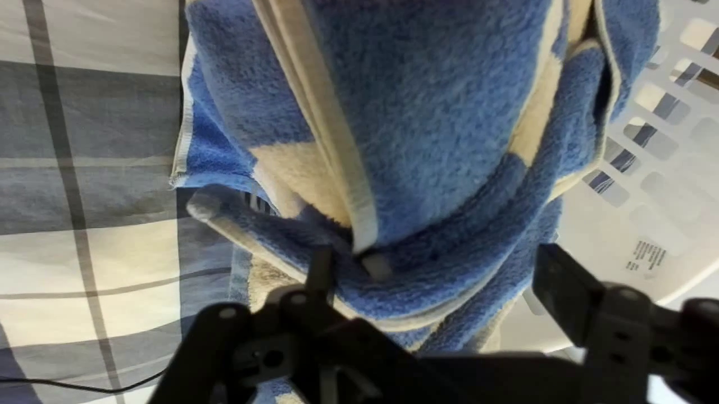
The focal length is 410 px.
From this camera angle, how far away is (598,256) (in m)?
0.472

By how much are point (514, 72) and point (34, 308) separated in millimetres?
471

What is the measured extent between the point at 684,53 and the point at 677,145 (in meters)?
0.089

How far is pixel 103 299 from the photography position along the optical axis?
41.9cm

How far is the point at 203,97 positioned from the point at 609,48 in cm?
26.9

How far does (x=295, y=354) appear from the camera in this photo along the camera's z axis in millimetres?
116

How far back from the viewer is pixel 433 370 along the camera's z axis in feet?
0.279

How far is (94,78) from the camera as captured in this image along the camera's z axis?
0.931ft

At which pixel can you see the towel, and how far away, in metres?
(427, 113), 0.113 metres

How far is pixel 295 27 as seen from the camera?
103 mm

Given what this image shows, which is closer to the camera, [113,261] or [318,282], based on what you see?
[318,282]

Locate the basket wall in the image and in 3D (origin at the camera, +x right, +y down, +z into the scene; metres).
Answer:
[595,235], at (0.271, 0.037, 0.479)

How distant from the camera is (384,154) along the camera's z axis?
114 millimetres

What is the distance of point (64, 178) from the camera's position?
1.057ft

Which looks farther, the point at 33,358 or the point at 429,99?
the point at 33,358

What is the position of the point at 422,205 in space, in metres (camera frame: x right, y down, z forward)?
(0.019, 0.000, 0.131)

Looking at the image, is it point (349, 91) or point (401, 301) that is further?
point (401, 301)

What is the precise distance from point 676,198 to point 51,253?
0.601 meters

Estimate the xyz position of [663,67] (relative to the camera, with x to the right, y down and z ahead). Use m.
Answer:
(0.309, -0.141, 0.423)
